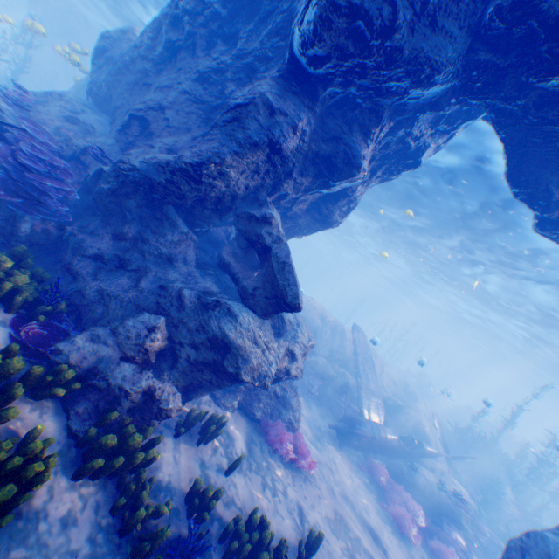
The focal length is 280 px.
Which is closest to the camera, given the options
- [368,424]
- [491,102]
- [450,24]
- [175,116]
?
[450,24]

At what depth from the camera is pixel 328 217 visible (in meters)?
10.2

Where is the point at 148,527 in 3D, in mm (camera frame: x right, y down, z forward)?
(-2038, 3866, 4363)

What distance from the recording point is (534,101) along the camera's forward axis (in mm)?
5508

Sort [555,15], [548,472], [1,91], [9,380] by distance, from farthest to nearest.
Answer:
[548,472]
[1,91]
[555,15]
[9,380]

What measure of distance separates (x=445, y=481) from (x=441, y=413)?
22.0 meters

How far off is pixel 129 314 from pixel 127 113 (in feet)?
25.9

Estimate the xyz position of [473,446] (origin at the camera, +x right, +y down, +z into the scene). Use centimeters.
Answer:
(1401, 1206, 2016)

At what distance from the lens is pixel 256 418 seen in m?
8.45

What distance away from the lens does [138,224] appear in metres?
7.02

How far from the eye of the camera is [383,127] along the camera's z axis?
24.3 ft

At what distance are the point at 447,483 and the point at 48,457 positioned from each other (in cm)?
1700

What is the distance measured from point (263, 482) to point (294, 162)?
794 cm

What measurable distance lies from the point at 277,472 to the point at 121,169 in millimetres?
8417

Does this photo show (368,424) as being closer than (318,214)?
No

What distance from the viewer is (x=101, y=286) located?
6.24m

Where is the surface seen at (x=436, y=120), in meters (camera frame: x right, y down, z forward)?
(4.31, -4.36, 7.69)

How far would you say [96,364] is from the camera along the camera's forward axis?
4723 mm

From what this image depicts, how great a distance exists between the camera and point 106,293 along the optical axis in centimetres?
617

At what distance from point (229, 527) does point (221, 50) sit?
11.5 m

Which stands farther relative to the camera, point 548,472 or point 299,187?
point 548,472

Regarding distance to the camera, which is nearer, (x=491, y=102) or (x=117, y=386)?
(x=117, y=386)

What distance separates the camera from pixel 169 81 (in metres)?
8.59
